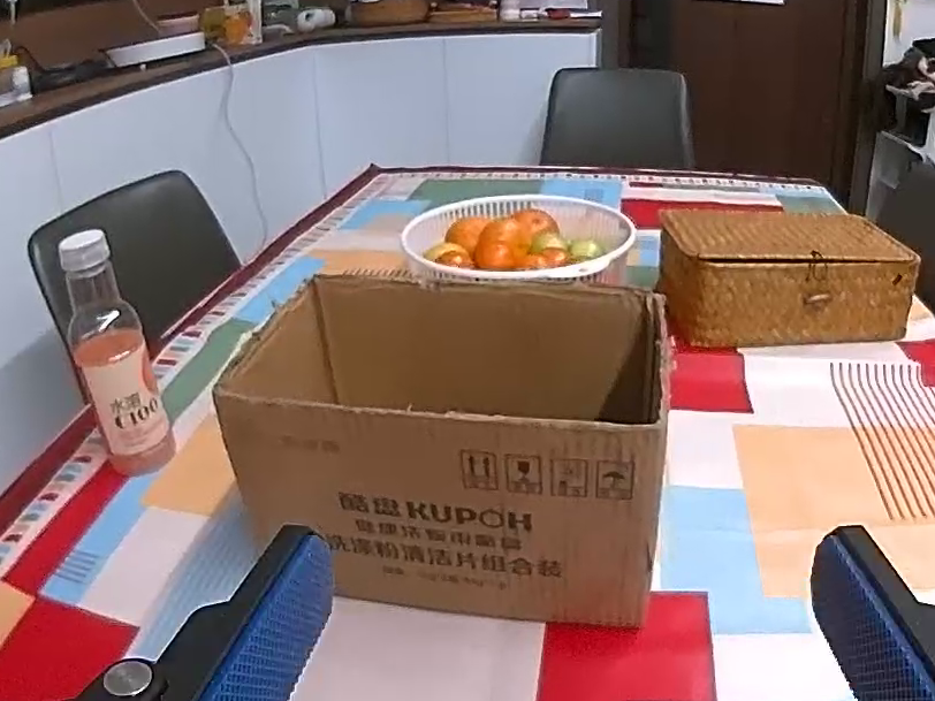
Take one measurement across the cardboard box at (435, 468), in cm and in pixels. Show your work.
Real size: about 20.1 cm
Opposite edges: (426, 606), (449, 284)
Size in pixels = sqrt((449 - 426)^2 + (606 - 284)^2) = 323 px
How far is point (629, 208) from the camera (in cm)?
109.9
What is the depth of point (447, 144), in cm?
214.3
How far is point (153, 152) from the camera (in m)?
1.301
